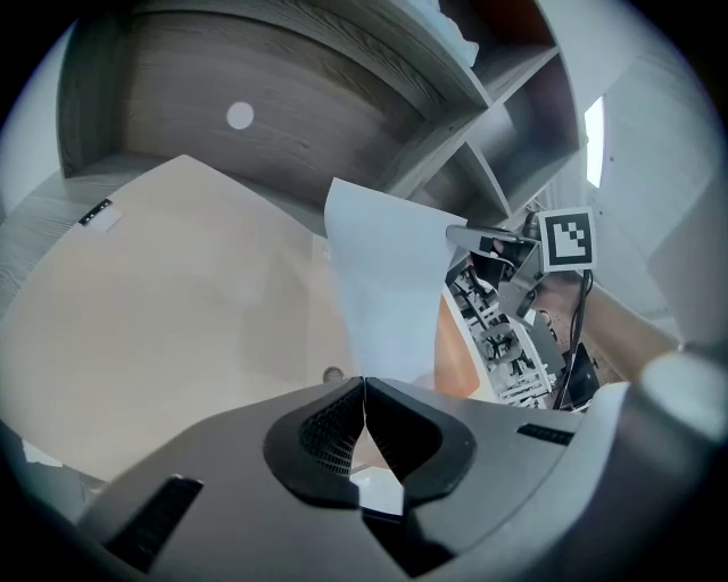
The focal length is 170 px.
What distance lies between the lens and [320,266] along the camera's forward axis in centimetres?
24.6

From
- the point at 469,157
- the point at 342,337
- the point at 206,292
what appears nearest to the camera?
the point at 206,292

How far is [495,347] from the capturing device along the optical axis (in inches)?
96.26

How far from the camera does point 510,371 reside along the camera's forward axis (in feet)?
8.589

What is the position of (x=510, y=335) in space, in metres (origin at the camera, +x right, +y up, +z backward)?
(2.327, -0.646, -2.179)

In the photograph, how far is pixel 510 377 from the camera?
2467mm

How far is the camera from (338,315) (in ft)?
0.707

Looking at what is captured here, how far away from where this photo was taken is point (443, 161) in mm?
209

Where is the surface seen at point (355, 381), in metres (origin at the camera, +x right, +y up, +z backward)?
(-0.004, -0.055, -0.102)

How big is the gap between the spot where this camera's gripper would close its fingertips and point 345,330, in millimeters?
103

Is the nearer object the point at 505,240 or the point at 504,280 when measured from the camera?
the point at 505,240

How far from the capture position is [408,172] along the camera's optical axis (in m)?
0.253

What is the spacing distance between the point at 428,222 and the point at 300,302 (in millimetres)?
206

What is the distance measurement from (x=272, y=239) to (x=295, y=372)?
6.55 inches

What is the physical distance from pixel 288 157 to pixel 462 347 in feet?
1.537

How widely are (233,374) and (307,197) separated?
1.202ft

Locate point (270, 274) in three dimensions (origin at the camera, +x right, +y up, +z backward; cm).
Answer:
(-10.4, 2.3, -18.0)

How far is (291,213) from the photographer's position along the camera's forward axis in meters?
0.288

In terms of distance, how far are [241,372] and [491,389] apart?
0.355 m

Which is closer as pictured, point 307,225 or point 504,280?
point 504,280

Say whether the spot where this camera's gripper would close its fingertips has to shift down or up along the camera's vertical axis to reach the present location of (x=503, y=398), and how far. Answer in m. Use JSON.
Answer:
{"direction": "down", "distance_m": 1.372}

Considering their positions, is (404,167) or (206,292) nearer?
(206,292)

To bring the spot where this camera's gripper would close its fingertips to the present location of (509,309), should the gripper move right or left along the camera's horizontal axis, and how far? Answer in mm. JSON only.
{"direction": "right", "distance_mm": 201}

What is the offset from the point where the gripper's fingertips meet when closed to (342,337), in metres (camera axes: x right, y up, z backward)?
(-0.031, 0.003, -0.091)

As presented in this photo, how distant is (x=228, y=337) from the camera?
0.385ft

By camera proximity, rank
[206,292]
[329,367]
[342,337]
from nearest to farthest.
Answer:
[206,292] < [329,367] < [342,337]

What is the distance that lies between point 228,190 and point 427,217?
0.279m
